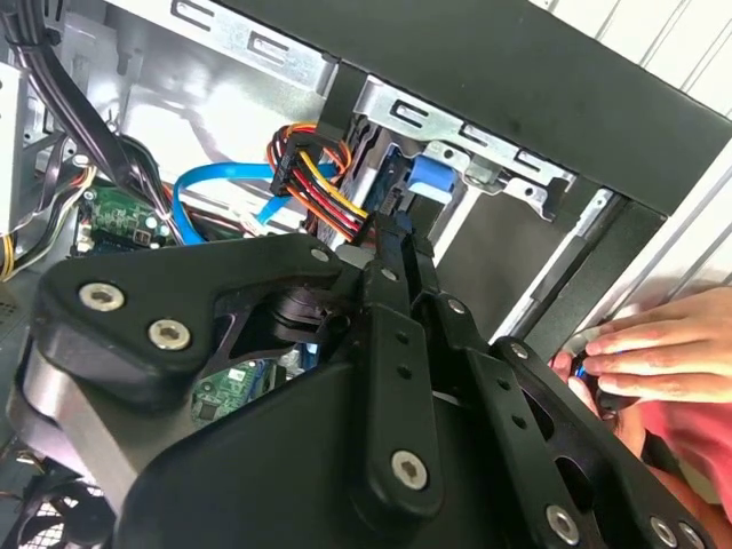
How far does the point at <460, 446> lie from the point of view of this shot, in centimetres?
8.2 centimetres from the camera.
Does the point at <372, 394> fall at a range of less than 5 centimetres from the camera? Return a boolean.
false
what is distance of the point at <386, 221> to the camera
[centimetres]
15.5 centimetres, roughly.
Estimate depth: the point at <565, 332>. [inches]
It's about 7.5 inches away.
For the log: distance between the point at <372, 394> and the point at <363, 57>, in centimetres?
Close to 10.2 centimetres.
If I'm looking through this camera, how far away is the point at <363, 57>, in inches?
Approximately 5.2 inches.
